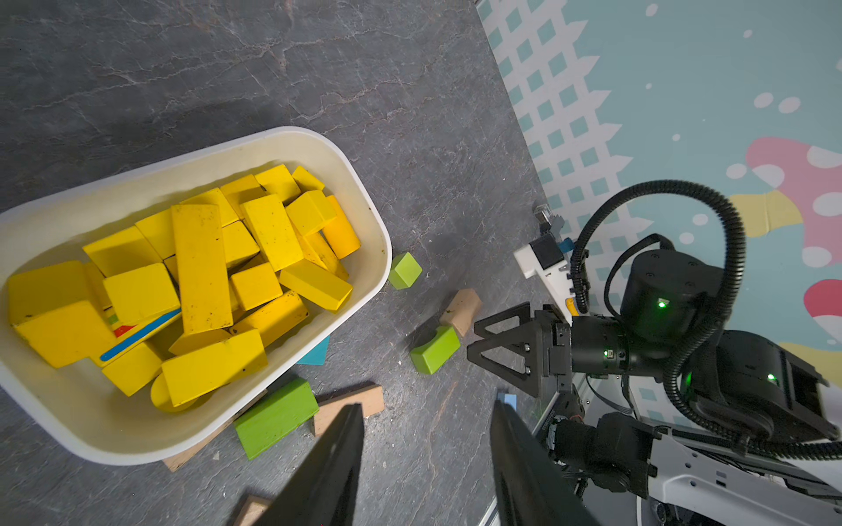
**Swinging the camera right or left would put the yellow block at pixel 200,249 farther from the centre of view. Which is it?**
right

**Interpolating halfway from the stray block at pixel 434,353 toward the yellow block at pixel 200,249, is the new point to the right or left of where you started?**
left

